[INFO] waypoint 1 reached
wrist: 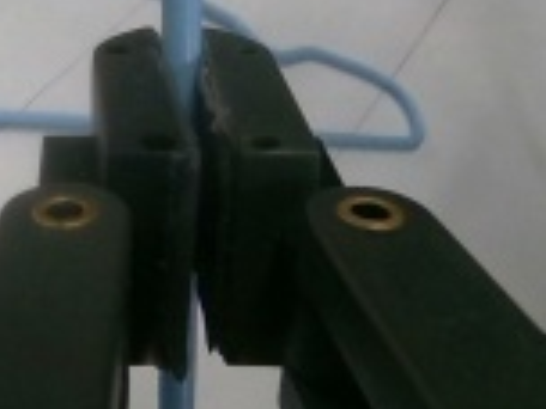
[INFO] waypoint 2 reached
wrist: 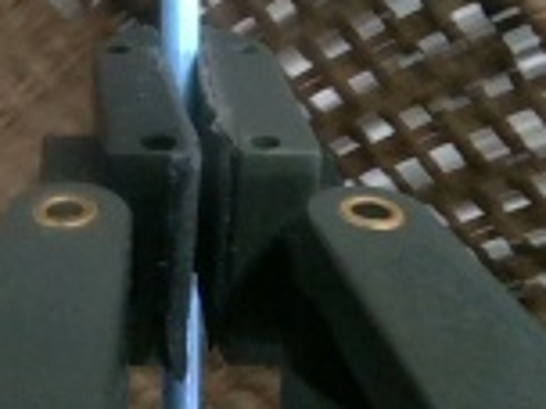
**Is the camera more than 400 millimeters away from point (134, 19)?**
nope

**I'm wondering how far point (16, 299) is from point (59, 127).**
about 165 millimeters

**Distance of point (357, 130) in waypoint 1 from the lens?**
about 311 millimeters

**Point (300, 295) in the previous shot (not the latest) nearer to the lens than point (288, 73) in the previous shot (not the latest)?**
yep

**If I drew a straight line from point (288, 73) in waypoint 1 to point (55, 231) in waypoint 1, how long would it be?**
about 239 millimeters

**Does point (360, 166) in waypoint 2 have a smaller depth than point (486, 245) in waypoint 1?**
yep

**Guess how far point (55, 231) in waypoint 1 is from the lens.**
about 75 millimeters

